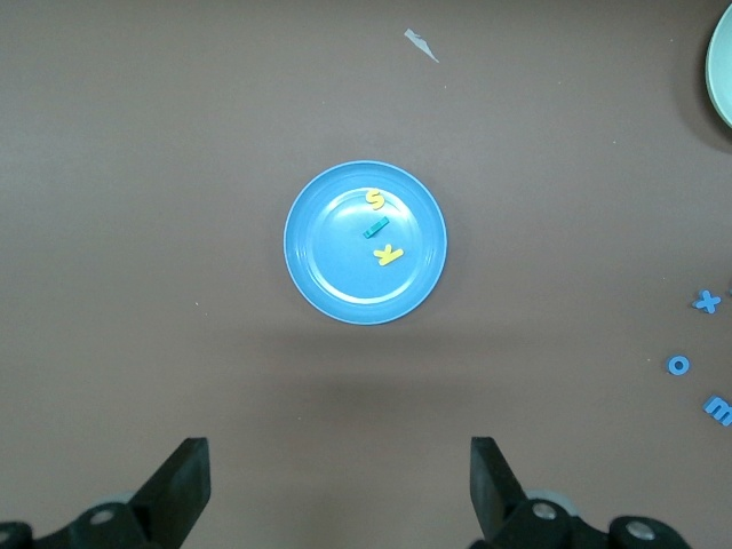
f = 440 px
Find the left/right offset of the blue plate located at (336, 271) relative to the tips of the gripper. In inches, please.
left 1.2
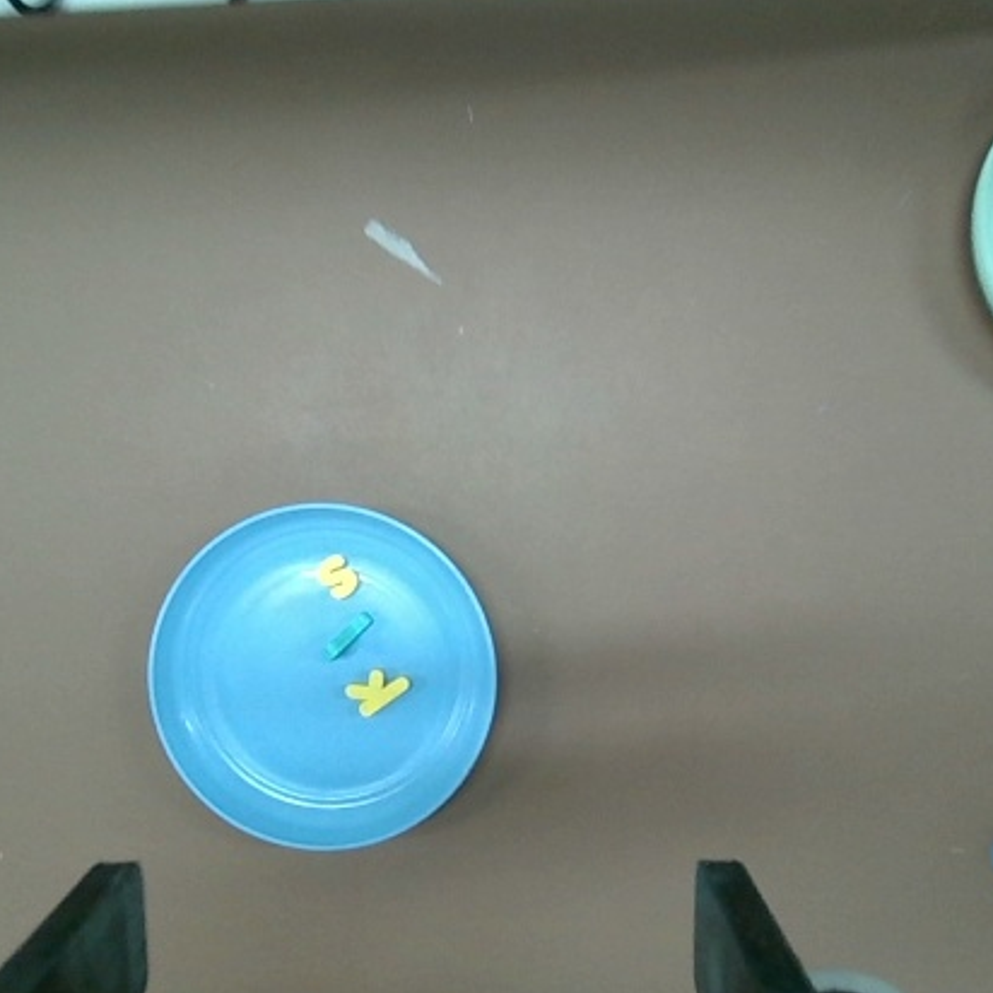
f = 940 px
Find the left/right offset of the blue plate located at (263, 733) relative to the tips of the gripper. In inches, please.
left 4.6
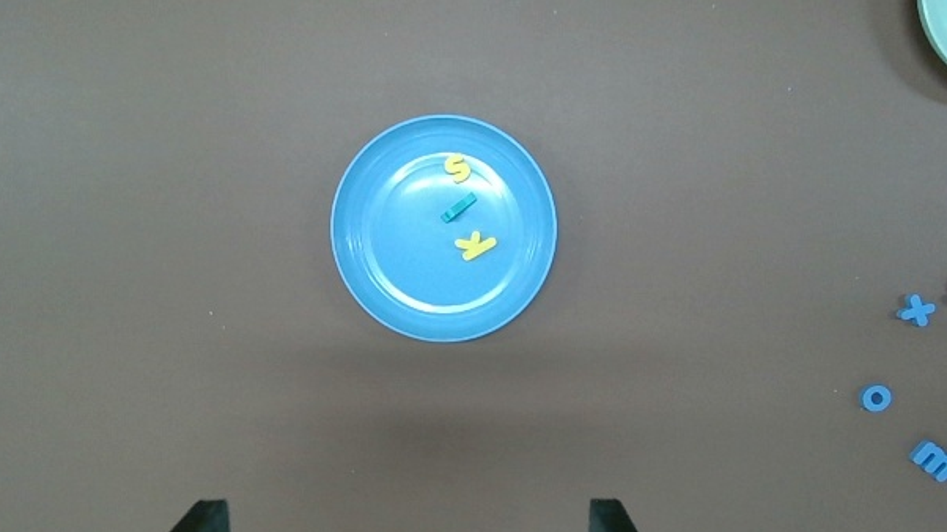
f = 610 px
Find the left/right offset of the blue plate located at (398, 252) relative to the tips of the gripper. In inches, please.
left 1.4
